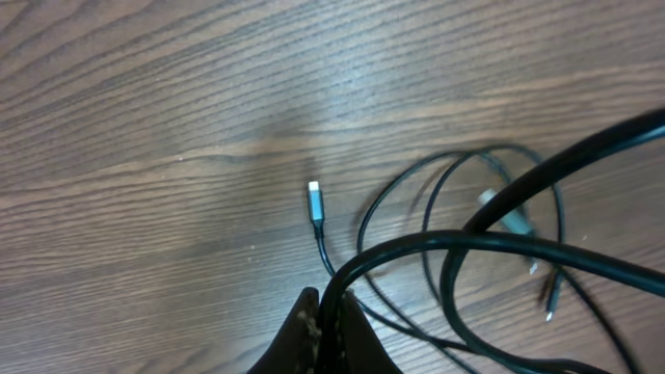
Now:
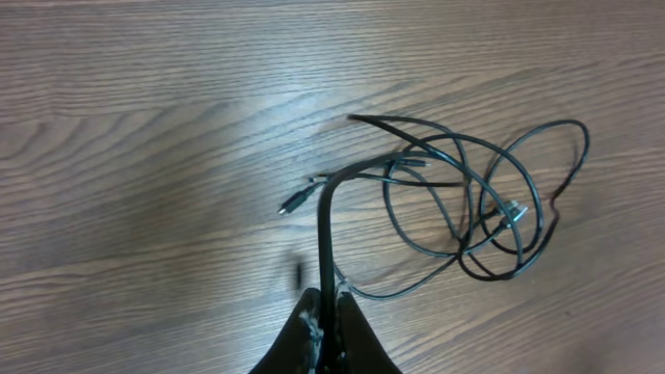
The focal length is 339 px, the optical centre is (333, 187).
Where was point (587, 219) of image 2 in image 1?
out of view
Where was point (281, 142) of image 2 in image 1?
[192, 41]
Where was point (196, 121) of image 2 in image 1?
[76, 16]
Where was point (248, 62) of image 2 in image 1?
out of view
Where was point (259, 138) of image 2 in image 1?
[162, 37]
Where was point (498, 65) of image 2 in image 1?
out of view
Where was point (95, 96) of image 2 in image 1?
out of view
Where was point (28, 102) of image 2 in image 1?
out of view
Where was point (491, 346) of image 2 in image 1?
[517, 323]
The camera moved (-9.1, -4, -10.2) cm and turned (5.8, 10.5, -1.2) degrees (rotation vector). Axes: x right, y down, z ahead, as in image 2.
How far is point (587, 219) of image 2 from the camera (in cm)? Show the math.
Same point in image 1: out of view, so can't triangulate
Depth by eye ≈ 43.7 cm
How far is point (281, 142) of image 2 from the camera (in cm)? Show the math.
Same point in image 1: (192, 41)
Lens distortion: small
Corrected for the turn = (192, 41) rotated by (-5.8, -10.5, 1.2) degrees = (123, 64)
Parallax in x = 123 - 281 = -158 px
Pixels from centre = 123 - 333 = -210 px
Depth = (focal length · move right - pixels from centre · move ahead) / parallax = (339 · (-9.1) - (-210) · (-10.2)) / (-158) = (-3084.9 - 2142) / (-158) = -5226.9 / (-158) = 33.1 cm
